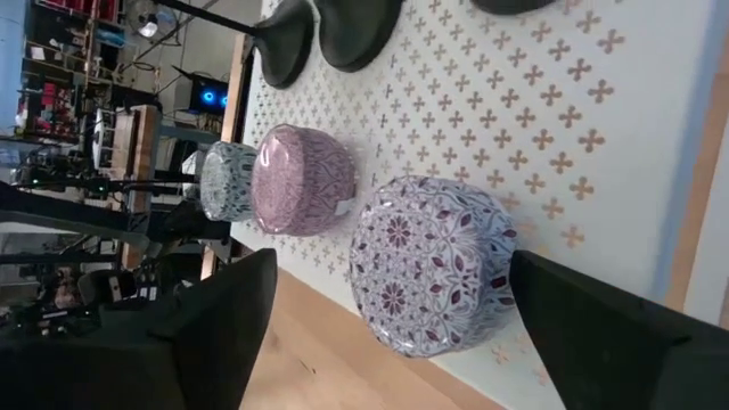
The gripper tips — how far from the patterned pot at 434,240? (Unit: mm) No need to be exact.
15
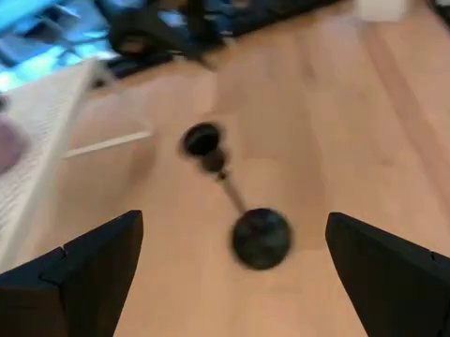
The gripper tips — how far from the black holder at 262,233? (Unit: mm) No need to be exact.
219
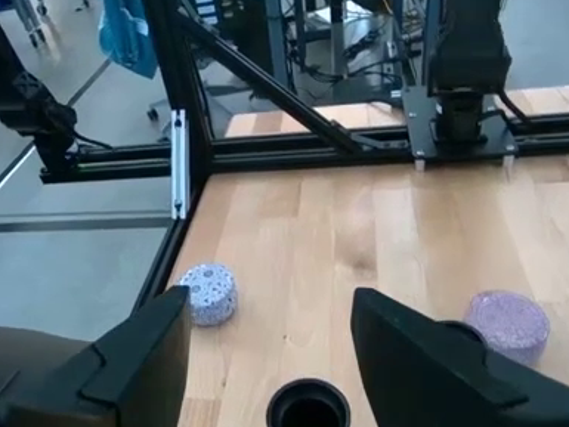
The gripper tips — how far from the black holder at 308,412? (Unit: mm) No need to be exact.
105
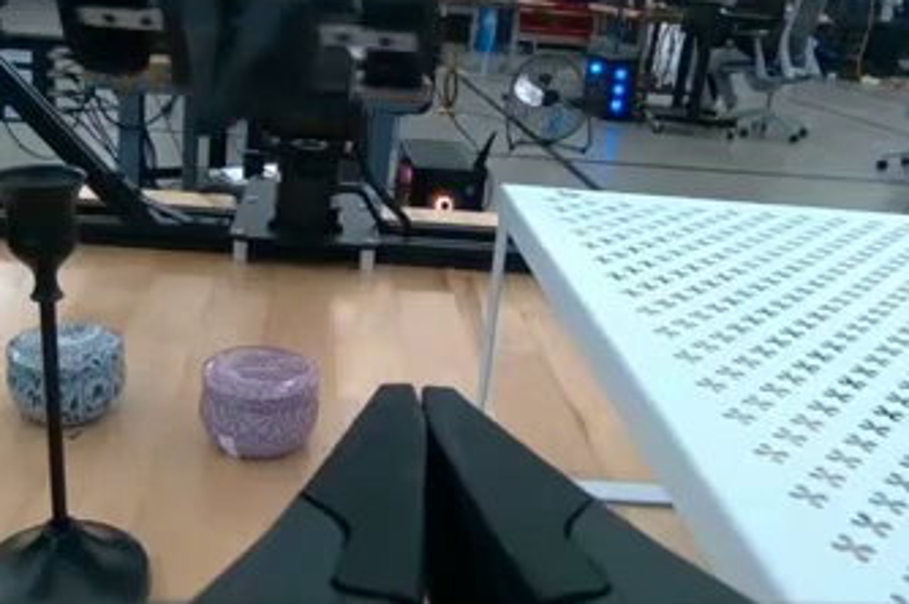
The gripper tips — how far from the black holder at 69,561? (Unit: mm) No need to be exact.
278
